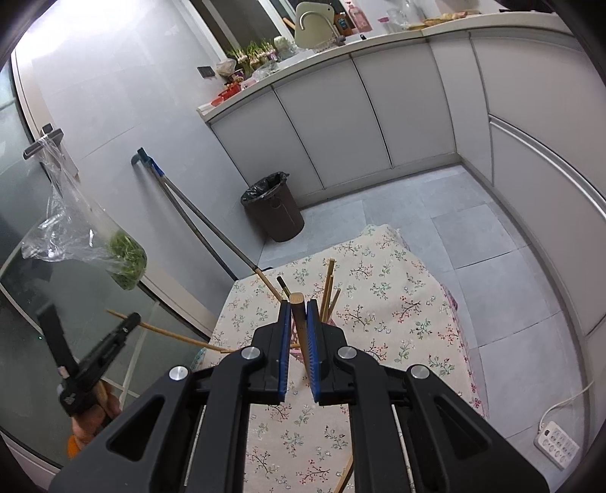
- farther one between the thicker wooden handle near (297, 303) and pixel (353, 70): pixel (353, 70)
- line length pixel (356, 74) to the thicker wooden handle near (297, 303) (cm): 112
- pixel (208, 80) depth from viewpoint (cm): 111
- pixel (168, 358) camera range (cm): 50
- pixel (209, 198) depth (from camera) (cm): 98
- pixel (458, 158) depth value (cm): 102
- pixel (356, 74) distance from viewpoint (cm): 82
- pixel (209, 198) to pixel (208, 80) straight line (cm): 88
